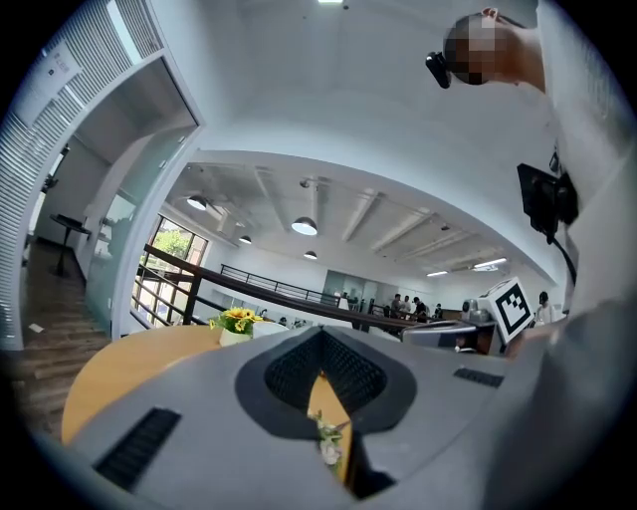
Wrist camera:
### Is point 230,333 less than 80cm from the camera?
Yes.

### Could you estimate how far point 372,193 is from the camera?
327cm.

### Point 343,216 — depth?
483cm.

